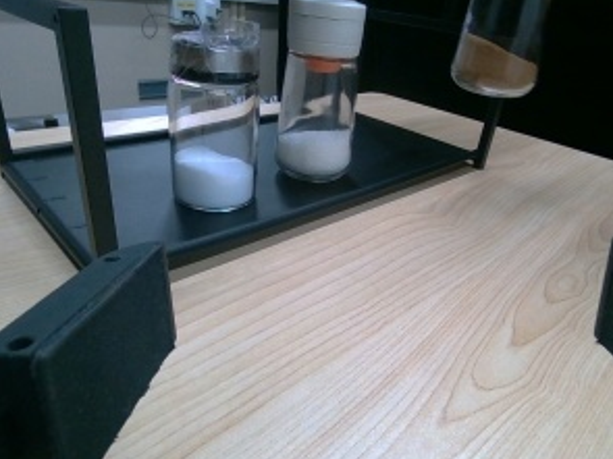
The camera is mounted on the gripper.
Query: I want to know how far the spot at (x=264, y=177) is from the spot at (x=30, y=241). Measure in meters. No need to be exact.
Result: 0.18 m
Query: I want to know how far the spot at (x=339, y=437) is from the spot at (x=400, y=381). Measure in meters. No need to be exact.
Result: 0.04 m
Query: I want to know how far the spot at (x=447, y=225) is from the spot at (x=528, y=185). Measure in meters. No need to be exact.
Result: 0.16 m
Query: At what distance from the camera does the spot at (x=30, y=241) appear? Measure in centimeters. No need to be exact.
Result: 30 cm
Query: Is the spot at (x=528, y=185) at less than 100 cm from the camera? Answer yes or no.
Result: Yes
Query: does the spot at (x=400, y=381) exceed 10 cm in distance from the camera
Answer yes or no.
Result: Yes
